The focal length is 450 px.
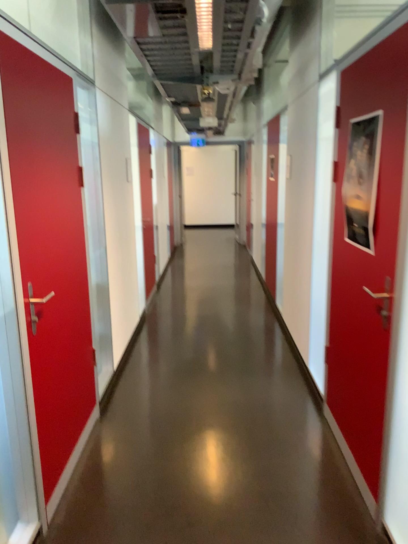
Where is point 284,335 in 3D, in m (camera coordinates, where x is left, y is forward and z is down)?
(-0.77, 4.25, 0.66)

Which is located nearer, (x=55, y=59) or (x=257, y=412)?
(x=55, y=59)

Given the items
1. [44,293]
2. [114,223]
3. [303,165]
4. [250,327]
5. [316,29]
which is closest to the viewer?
[44,293]

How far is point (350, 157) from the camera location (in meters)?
2.25

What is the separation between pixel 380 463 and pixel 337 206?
1.23 m

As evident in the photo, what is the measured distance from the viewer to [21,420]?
1.90m

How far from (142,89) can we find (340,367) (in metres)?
3.76

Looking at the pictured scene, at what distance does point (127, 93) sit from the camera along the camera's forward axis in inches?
163

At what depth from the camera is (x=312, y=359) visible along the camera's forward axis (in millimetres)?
3166

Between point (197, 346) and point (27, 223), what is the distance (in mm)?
2461

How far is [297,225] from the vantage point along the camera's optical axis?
3.87 meters

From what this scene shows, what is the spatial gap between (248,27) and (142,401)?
97.7 inches

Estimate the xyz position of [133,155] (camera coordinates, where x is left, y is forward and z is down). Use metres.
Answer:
(0.68, 4.45, -1.10)

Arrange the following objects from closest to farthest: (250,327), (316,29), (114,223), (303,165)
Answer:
(316,29)
(303,165)
(114,223)
(250,327)

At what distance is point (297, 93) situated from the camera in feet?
11.9

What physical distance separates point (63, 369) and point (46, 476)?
0.51m

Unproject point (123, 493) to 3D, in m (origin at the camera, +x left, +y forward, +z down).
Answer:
(0.40, 2.23, 1.13)

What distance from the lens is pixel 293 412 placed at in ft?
9.70

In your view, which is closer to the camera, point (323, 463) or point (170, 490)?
point (170, 490)

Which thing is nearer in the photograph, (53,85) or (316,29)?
(53,85)

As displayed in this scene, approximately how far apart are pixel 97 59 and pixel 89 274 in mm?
1586

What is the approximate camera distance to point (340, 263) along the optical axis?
2406 mm

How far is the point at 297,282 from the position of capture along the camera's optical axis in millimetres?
3887
